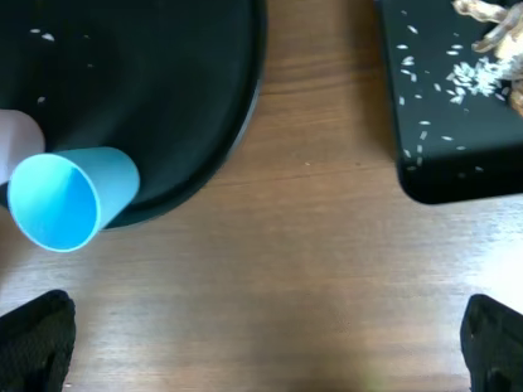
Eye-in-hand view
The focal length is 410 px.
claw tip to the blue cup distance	31.5 cm
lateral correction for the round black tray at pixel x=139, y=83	Left
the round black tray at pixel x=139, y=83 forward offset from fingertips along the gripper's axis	28.2 cm
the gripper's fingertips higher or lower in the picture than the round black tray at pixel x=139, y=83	Lower
